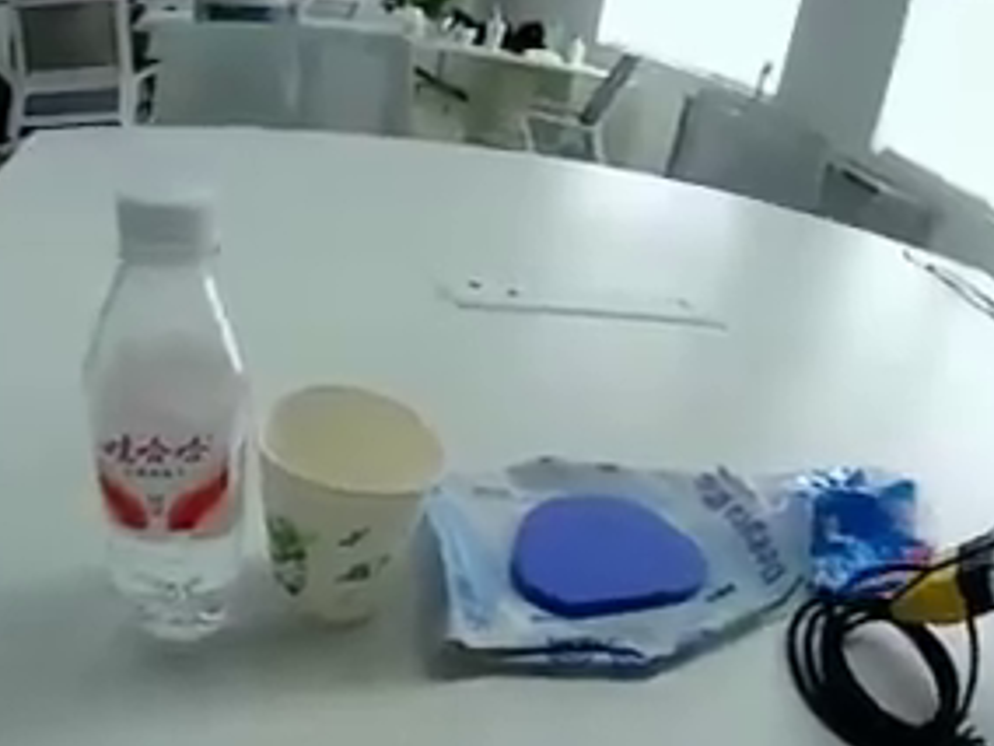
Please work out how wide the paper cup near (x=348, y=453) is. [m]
It measures about 0.060 m.
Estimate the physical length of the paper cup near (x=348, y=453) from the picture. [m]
Roughly 0.091 m at its longest.
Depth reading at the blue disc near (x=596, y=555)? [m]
It's about 0.355 m away.
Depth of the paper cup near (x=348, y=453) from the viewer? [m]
About 0.310 m.
